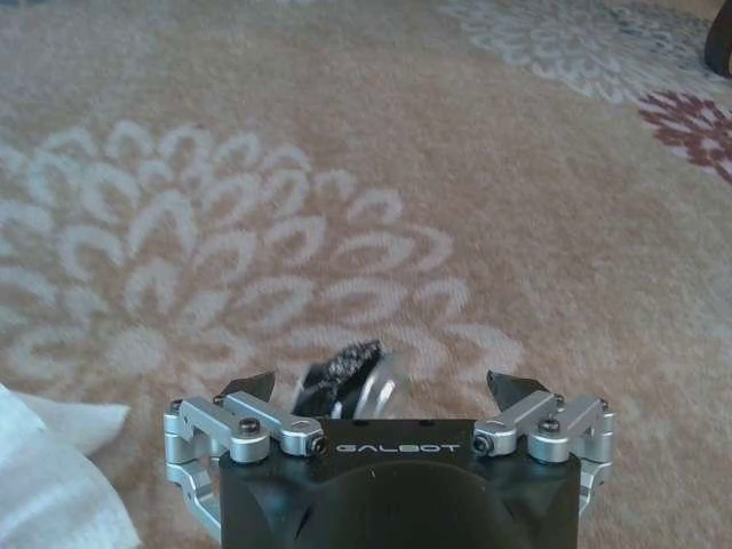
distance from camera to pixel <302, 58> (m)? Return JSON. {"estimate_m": 0.495}
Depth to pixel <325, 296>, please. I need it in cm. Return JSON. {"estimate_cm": 29.7}
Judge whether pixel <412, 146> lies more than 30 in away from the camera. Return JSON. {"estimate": false}
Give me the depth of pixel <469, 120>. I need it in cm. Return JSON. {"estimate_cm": 47.3}
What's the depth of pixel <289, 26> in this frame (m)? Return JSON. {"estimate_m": 0.540}
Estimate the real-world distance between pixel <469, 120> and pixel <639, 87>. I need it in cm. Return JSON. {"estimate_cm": 31.7}
